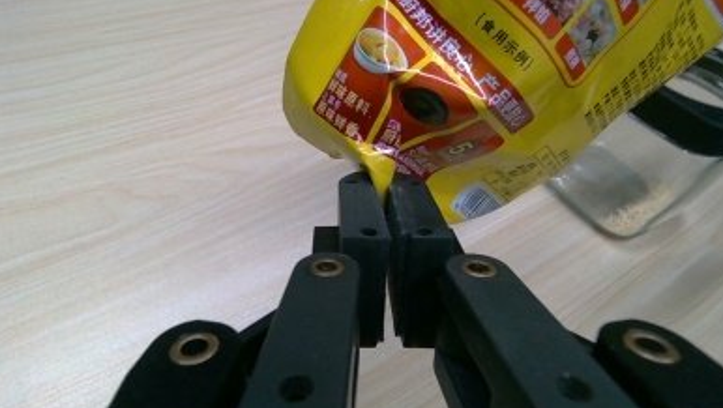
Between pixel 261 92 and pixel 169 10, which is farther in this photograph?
pixel 169 10

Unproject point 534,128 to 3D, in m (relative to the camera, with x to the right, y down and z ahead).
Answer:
(0.046, -0.020, 0.109)

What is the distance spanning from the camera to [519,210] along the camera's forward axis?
0.787 ft

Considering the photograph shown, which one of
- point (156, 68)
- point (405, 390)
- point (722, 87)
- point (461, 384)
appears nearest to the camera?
point (461, 384)

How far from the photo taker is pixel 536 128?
0.109 meters

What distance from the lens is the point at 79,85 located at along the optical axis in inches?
10.49

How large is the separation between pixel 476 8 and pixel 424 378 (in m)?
0.141

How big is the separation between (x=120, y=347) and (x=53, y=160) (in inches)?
4.97

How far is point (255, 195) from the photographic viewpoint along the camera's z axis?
0.732 feet

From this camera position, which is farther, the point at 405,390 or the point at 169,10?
the point at 169,10

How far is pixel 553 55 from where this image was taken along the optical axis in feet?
0.325

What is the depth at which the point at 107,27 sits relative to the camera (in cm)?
31.6

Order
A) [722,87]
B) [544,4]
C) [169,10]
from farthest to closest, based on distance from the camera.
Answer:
[169,10]
[722,87]
[544,4]

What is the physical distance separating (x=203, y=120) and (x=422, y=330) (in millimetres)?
222

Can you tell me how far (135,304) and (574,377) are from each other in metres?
0.179

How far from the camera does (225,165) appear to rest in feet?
0.770

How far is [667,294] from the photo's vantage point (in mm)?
214

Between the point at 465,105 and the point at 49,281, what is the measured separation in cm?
19.1

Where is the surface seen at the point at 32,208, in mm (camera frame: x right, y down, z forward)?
(-166, 2, 200)

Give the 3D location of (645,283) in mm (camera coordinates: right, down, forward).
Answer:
(150, 42, 217)

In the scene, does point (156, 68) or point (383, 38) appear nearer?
point (383, 38)

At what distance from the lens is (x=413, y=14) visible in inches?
3.95

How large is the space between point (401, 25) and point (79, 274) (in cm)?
17.8
